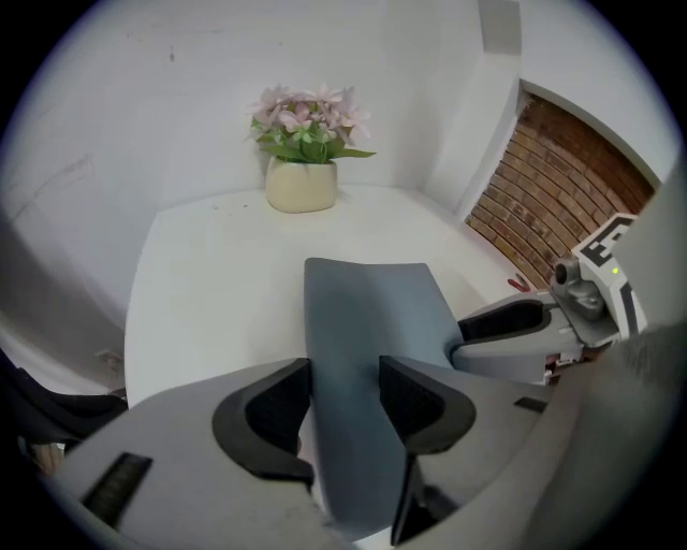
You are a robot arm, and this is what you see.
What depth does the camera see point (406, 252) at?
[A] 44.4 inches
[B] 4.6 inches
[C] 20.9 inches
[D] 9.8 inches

D

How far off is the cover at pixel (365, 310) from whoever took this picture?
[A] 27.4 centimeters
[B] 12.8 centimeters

B

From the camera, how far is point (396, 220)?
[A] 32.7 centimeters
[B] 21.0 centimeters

A

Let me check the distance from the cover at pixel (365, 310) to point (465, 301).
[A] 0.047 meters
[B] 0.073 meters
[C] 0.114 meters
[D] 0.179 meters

D

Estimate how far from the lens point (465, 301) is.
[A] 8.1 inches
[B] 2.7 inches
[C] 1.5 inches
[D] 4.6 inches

A

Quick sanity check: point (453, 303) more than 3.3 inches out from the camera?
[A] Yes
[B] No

A

